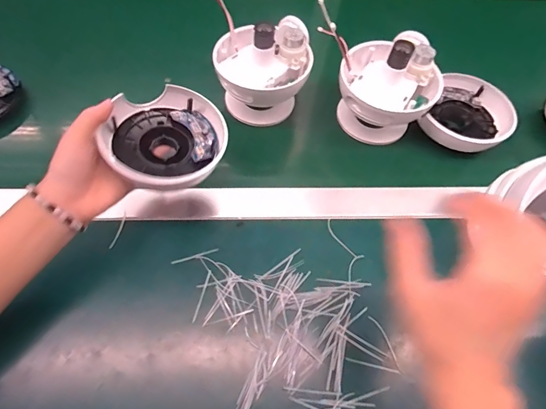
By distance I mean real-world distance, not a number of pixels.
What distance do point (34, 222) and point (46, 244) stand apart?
0.021 metres

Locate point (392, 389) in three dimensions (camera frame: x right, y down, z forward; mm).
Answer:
(108, 169, 345)

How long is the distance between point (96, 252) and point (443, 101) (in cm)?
47.3

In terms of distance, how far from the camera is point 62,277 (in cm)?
34.4

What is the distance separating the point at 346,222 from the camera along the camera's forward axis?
0.416 metres

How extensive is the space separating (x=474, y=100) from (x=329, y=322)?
361mm

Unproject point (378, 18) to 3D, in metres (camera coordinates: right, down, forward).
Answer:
(0.198, -0.355, 0.703)

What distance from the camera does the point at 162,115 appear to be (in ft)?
1.233

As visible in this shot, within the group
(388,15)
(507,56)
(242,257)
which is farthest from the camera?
(388,15)

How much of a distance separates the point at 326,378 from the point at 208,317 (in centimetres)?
12.1

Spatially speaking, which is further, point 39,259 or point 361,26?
point 361,26

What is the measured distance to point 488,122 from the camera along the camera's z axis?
1.646 feet

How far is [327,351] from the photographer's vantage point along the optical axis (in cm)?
34.7

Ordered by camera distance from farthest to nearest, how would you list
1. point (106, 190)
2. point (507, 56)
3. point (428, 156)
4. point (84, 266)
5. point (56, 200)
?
point (507, 56) > point (428, 156) > point (84, 266) > point (106, 190) > point (56, 200)

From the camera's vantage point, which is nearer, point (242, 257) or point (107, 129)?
point (107, 129)

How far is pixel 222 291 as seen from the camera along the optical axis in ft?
1.186

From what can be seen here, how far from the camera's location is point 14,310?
31.9 cm

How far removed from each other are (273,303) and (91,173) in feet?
0.679

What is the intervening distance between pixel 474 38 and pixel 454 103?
0.235 metres

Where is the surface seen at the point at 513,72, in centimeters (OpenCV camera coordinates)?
(37.6, -20.8, 59.8)

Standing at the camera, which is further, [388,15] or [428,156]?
[388,15]

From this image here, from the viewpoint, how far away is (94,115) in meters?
0.307

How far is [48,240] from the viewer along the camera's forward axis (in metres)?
0.290
